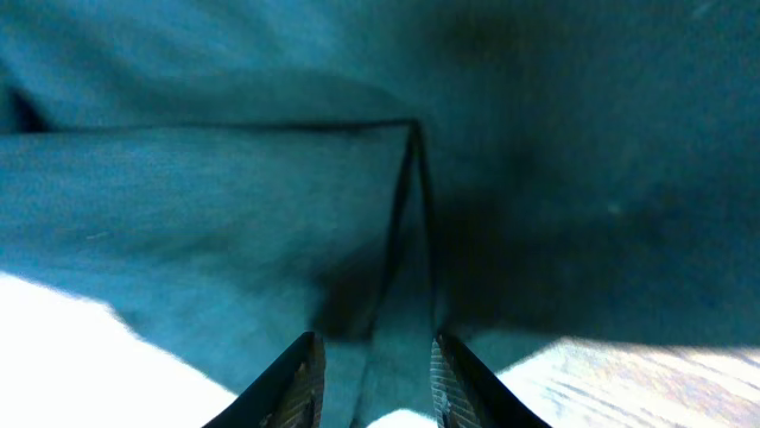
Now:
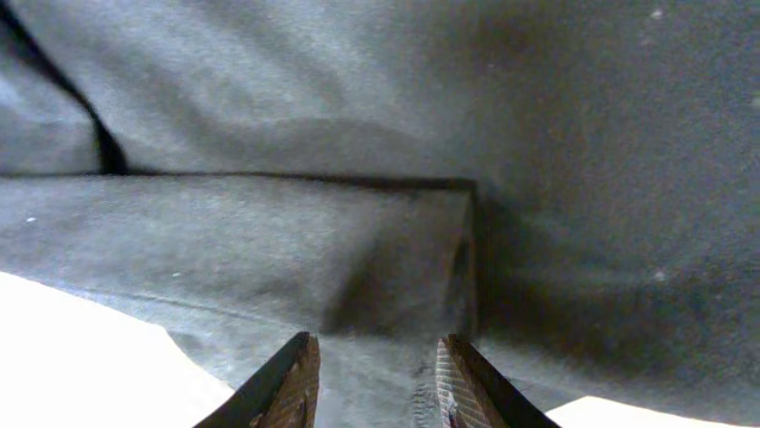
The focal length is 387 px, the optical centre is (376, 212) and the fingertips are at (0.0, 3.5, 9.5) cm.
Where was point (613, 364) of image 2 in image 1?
[570, 300]
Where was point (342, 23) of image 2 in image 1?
out of view
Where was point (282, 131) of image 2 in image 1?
[210, 82]
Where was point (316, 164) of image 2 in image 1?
[248, 113]
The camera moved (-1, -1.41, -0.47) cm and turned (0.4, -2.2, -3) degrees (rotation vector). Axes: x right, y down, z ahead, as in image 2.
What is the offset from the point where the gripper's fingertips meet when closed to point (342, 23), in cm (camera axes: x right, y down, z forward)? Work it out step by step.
Match in image 1: out of view, so can't triangulate
Depth by eye ≈ 10.4 cm
Right of the camera = (x - centre x) × depth / focal length = (342 - 376) × 10.4 / 387 = -0.9 cm
Down from the camera = (y - centre y) × depth / focal length = (23 - 212) × 10.4 / 387 = -5.1 cm
Offset = (right, down, depth) - fingertips = (-0.9, -5.1, 10.4) - (0.0, 3.5, 9.5) = (-0.9, -8.6, 0.9) cm
Between the fingers? no
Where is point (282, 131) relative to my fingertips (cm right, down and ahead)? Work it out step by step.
Match in image 1: (210, 82)
Lens distortion: small
Corrected for the turn = (210, 82) rotated by (-0.4, 2.2, 3) degrees = (234, 79)
Shift in y = 79 - 131 = -52 px
Pixels from centre = 79 - 212 = -133 px
Depth = (focal length × move down - pixels from centre × move ahead) / shift = (387 × (-1.41) - (-133) × (-0.47)) / (-52) = (-545.67 - 62.51) / (-52) = -608.18 / (-52) = 11.7 cm
Right of the camera = (x - centre x) × depth / focal length = (282 - 376) × 11.7 / 387 = -2.8 cm
Down from the camera = (y - centre y) × depth / focal length = (131 - 212) × 11.7 / 387 = -2.4 cm
Offset = (right, down, depth) - fingertips = (-2.8, -2.4, 11.7) - (0.0, 3.5, 9.5) = (-2.8, -5.9, 2.2) cm
Between the fingers? no
